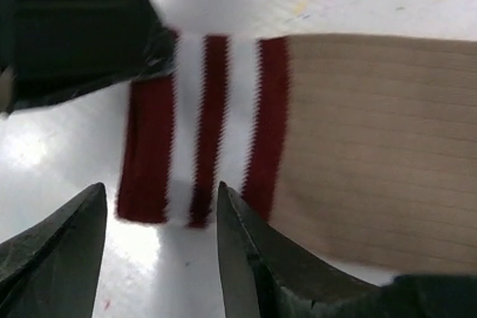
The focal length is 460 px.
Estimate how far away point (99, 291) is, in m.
0.18
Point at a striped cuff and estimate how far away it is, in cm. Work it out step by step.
Position in the image: (206, 124)
Edges: (194, 227), (217, 35)
Size in the image = √((217 − 194)² + (227 − 35)²) = 193 px
Physical size ≈ 7.4 cm
Distance = focal length × physical size / size in the image = 460 × 7.4 / 193 = 17.6 cm
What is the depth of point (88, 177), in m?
0.19
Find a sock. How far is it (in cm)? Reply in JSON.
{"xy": [389, 151], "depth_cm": 15.8}
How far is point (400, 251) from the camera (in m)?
0.15
